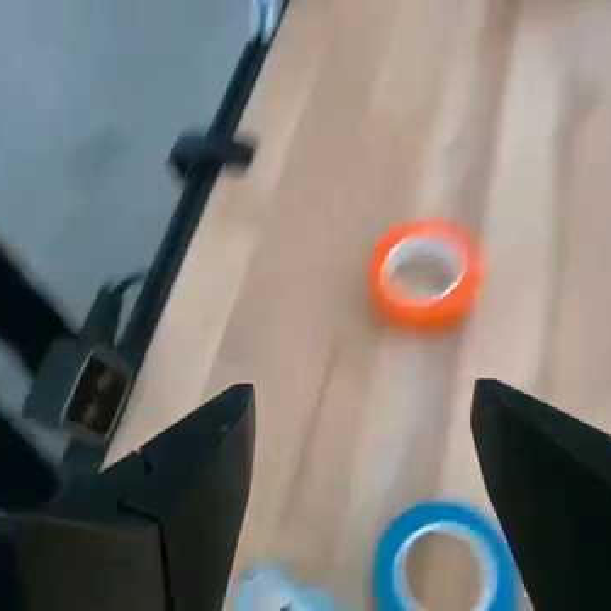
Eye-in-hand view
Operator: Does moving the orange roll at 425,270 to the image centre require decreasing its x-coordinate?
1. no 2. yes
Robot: 2.
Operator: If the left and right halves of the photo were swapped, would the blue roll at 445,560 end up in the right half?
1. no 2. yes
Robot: 1.
